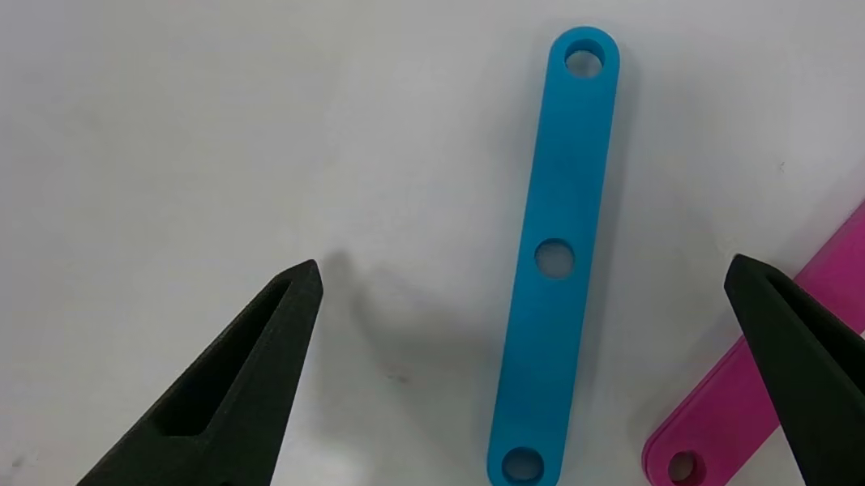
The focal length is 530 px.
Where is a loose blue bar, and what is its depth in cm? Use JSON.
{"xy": [554, 266], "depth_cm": 13.3}
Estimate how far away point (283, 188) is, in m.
0.14
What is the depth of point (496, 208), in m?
0.14
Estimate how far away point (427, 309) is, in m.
0.14
